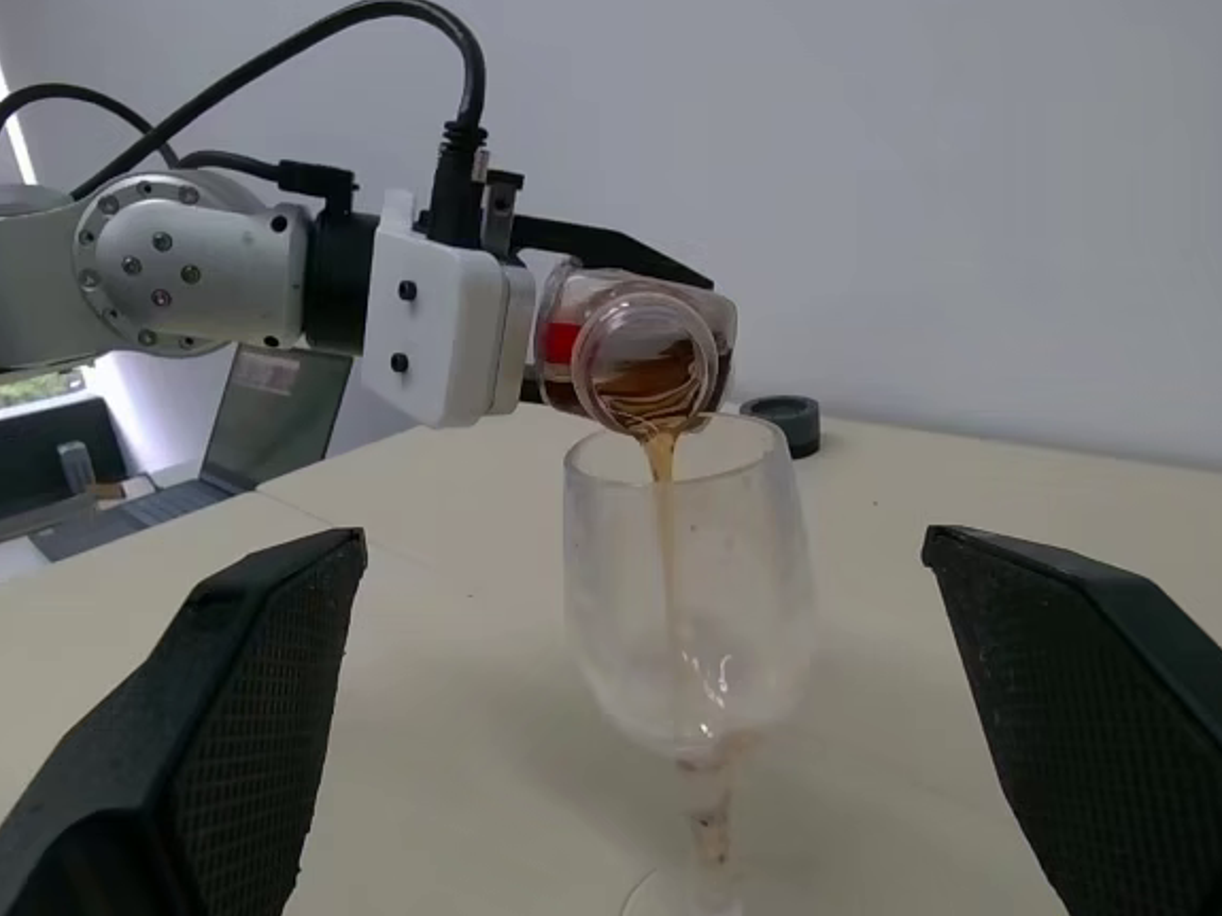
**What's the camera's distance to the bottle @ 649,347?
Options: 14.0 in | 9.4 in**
9.4 in

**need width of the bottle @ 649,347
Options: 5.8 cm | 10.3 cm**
5.8 cm

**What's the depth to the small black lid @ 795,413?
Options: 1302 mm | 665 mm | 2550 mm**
665 mm

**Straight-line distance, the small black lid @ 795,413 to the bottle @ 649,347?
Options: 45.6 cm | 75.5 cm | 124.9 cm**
45.6 cm

